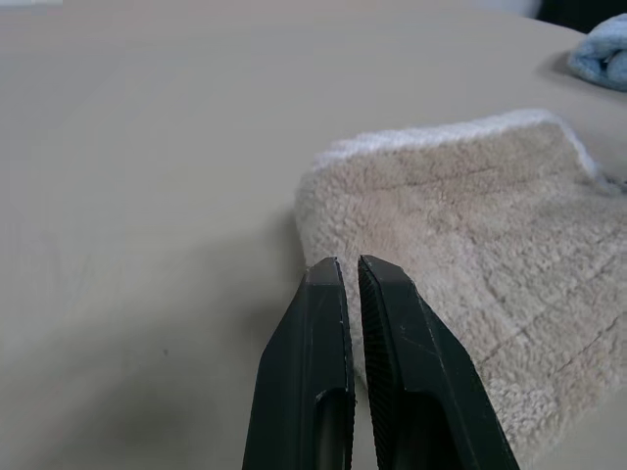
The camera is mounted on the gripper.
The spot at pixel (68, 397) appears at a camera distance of 4.7 in.
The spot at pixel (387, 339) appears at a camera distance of 2.6 in.
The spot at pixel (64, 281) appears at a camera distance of 6.2 in.
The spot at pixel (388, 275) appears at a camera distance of 3.2 in.
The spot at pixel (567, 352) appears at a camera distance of 4.6 in.
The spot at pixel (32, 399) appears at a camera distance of 4.7 in.
